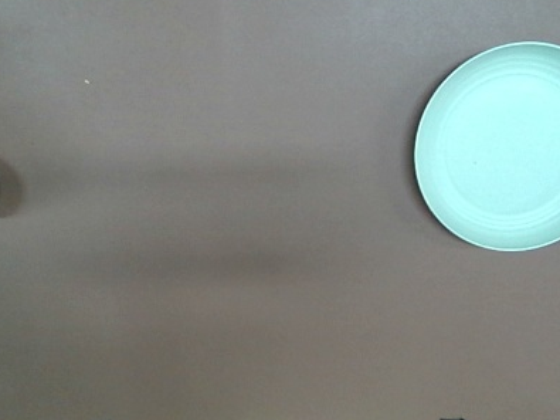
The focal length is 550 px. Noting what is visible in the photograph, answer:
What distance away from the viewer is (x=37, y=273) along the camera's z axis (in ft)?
2.311

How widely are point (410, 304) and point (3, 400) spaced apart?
0.566 metres

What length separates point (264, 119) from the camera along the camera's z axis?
0.621 metres

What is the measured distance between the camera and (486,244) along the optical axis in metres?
0.608

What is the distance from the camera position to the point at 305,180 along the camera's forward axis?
63.3cm

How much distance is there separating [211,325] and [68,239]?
20.5 centimetres

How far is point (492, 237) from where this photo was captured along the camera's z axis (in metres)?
0.609

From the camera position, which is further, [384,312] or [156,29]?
[384,312]

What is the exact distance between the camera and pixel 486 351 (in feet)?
2.157

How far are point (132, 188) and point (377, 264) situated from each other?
0.304 m

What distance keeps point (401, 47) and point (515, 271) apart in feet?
0.951

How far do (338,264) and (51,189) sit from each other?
35.4cm

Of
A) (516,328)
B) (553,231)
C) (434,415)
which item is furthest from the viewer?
(434,415)

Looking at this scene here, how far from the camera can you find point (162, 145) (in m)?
0.643

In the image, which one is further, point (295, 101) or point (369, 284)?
point (369, 284)

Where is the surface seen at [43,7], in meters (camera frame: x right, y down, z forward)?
(-0.258, -0.221, 0.621)

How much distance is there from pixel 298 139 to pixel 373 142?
0.276ft

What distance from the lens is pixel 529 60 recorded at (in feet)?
1.845

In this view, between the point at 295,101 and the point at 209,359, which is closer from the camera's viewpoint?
the point at 295,101

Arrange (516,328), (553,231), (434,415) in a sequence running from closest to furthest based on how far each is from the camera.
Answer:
(553,231), (516,328), (434,415)

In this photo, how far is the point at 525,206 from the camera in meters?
0.604

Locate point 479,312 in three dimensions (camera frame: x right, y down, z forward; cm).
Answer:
(24.2, 12.4, 64.6)

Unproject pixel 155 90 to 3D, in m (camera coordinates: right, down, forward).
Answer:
(-0.139, -0.134, 0.628)
